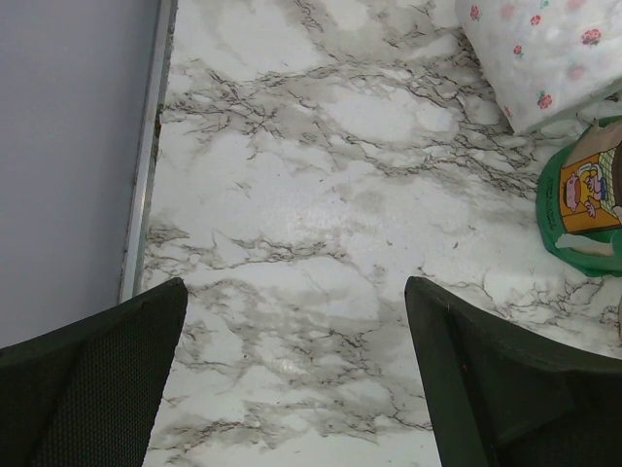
the green snack bag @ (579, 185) lateral side vs the fingertips: right
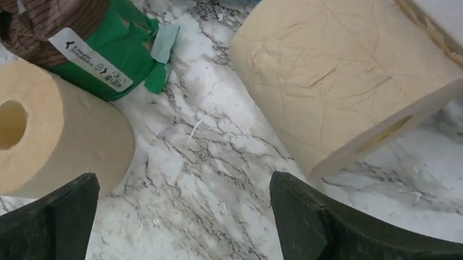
the tan paper towel roll @ (34, 132) lateral side vs the fingertips: left
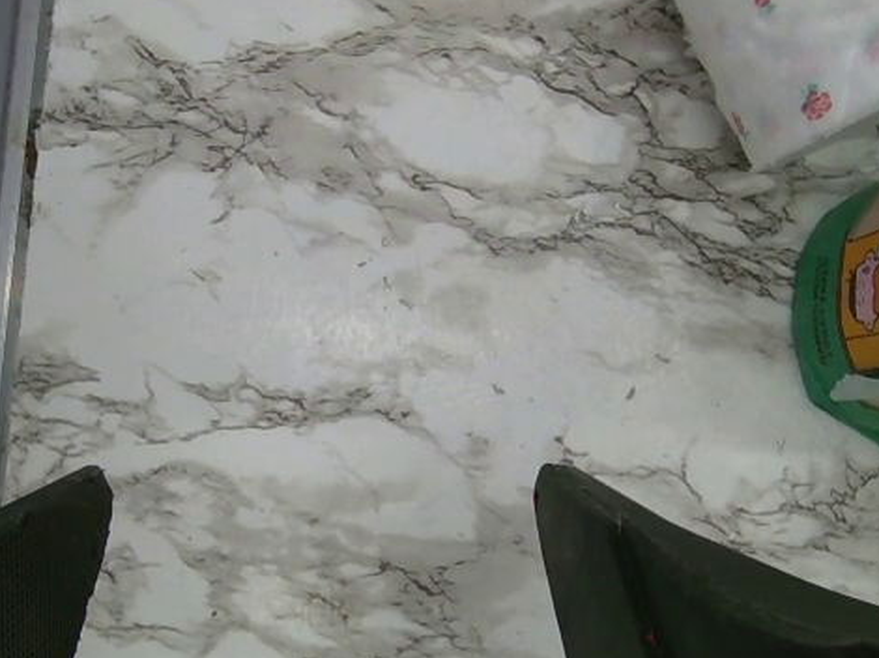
the green snack bag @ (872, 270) lateral side vs the fingertips: right
